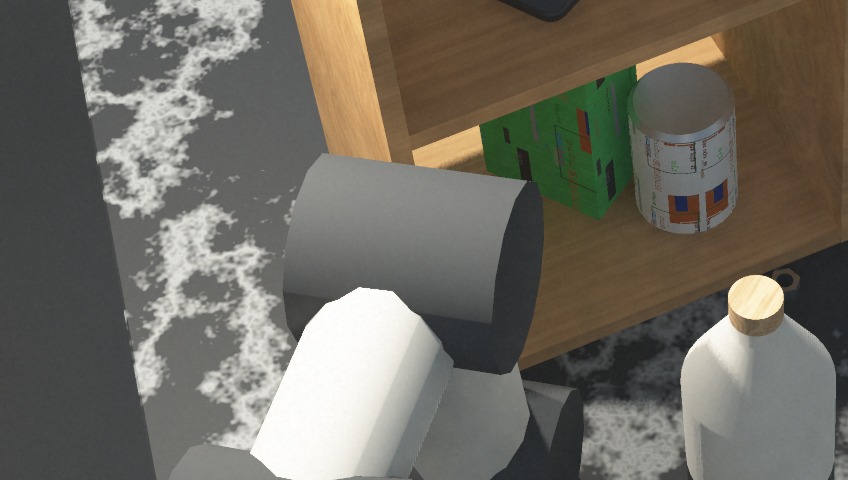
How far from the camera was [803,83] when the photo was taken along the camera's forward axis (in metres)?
1.602

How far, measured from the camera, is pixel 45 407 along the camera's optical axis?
276.4cm

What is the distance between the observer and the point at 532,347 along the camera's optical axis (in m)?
1.617

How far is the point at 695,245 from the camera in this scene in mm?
1653

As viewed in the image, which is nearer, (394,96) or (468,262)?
(468,262)

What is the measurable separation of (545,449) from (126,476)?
1380mm

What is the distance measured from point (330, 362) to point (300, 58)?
67.5 cm

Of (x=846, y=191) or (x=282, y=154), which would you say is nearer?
(x=846, y=191)

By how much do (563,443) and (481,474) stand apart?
6.6 centimetres

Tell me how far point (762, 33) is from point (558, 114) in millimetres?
165

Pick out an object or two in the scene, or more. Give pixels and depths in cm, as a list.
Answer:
- nut [790,279]: 163.5 cm
- bottle [758,394]: 127.6 cm

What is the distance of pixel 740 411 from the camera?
1283 mm

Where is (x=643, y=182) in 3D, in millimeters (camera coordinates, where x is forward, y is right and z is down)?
(1633, 156, -41)

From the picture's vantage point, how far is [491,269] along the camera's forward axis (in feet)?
3.895

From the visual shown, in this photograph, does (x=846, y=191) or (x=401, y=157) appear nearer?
(x=401, y=157)

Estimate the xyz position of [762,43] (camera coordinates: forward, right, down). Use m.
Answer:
(1.657, 0.243, -0.141)

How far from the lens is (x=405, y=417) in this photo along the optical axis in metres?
1.195

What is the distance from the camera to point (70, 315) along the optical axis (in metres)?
2.846
